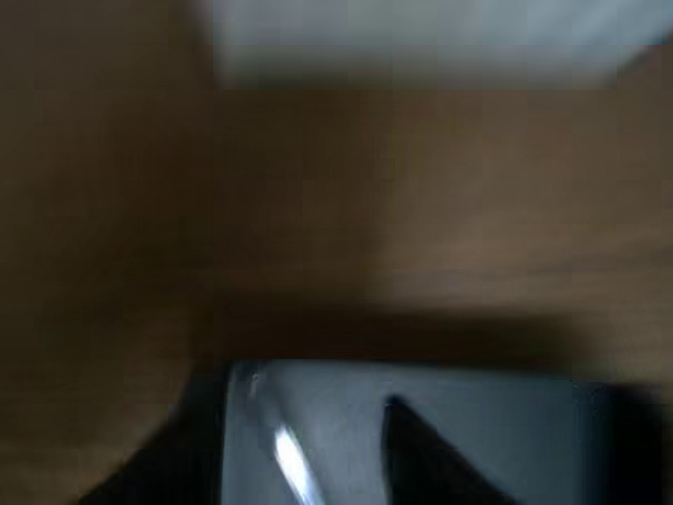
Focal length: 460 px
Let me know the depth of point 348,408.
8.6 inches.
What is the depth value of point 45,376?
8.2 inches.
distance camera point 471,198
9.4 inches.
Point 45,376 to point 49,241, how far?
2.6 inches.
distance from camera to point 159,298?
8.5 inches.
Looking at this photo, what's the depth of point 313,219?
9.0 inches.
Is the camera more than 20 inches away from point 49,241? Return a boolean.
False
